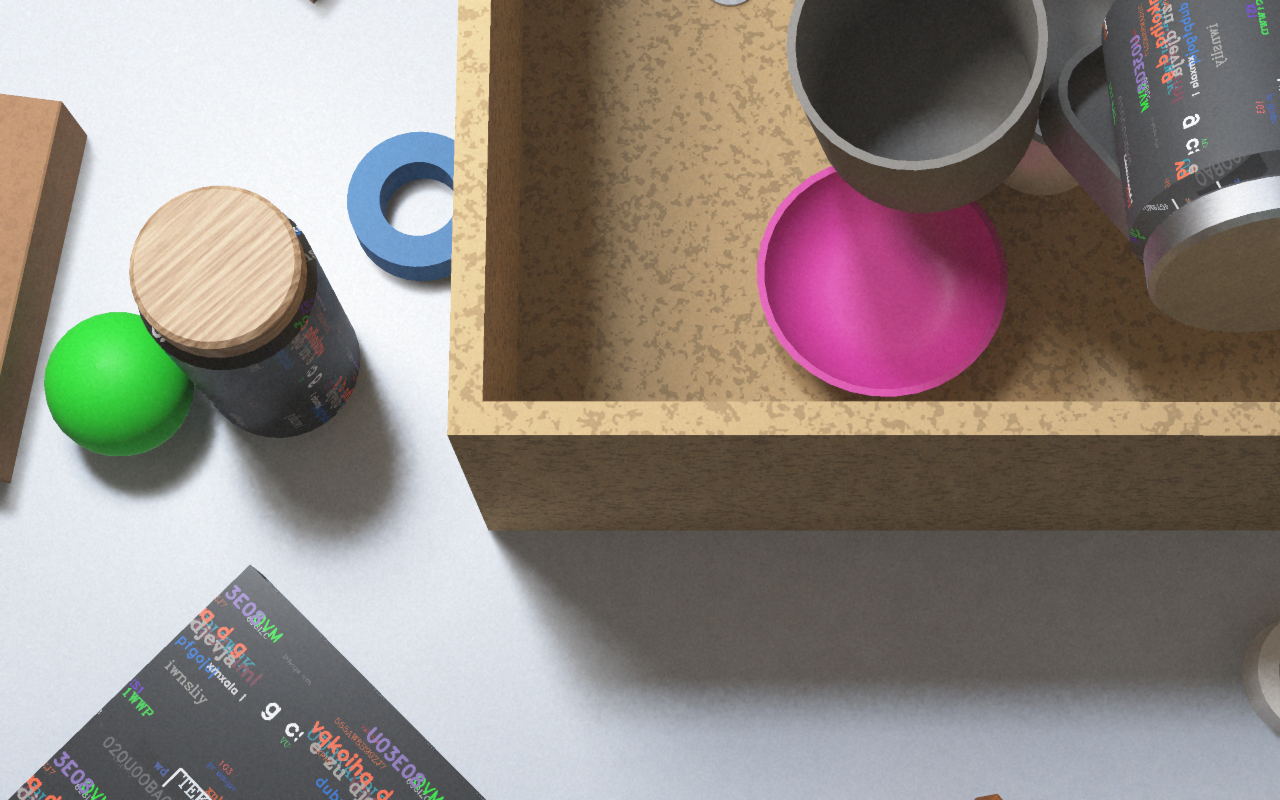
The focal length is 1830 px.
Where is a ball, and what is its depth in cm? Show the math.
Pixel: (115, 386)
Endpoints: (67, 331), (158, 445)
Apparent span = sqrt((158 - 67)^2 + (445 - 331)^2) = 146 px
Actual span: about 5.5 cm
Distance = focal length * actual span / apparent span = 1830 * 5.5 / 146 = 68.9 cm
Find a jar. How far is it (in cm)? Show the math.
Pixel: (245, 310)
Endpoints: (183, 370), (313, 251)
Apparent span = sqrt((313 - 183)^2 + (370 - 251)^2) = 176 px
Actual span: about 6.1 cm
Distance = focal length * actual span / apparent span = 1830 * 6.1 / 176 = 63.4 cm
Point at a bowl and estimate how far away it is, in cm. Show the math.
Pixel: (879, 288)
Endpoints: (758, 258), (1001, 317)
Apparent span = sqrt((1001 - 758)^2 + (317 - 258)^2) = 250 px
Actual span: about 9.9 cm
Distance = focal length * actual span / apparent span = 1830 * 9.9 / 250 = 72.5 cm
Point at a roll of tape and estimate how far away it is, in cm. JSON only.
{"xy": [375, 195], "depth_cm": 74.9}
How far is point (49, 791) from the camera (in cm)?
68.4
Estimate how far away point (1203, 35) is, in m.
0.574
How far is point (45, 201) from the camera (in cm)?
73.6
